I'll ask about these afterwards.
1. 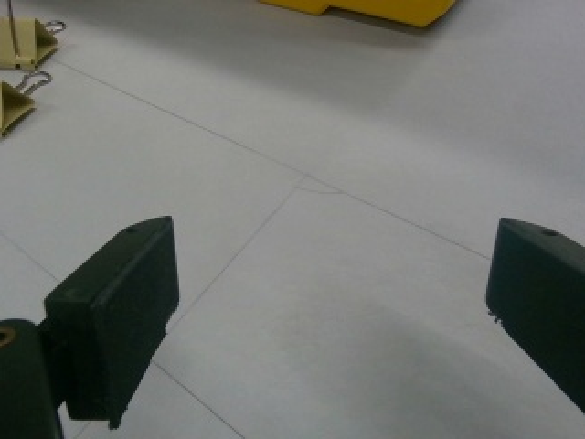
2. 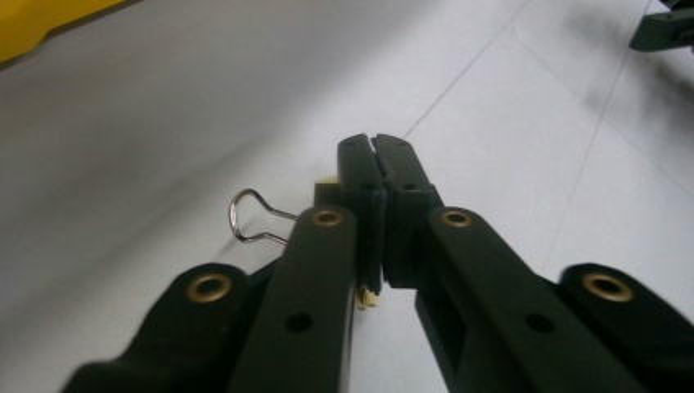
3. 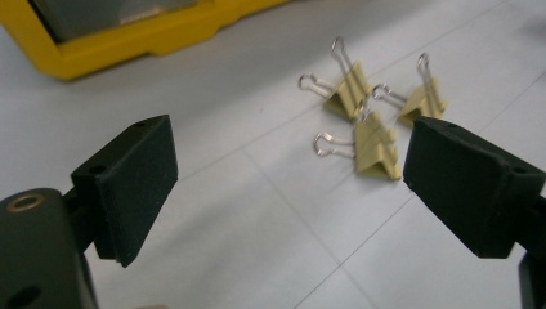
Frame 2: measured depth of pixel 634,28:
328 mm.
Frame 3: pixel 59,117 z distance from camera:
181 mm.
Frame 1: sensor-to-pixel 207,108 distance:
201 mm.
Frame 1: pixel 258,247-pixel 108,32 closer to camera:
Pixel 258,247.
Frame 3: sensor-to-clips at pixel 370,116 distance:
192 mm.
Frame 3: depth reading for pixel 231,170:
174 mm.
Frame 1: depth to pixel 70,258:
154 mm.
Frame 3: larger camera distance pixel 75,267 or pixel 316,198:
Pixel 316,198.
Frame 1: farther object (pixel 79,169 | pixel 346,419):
Pixel 79,169.
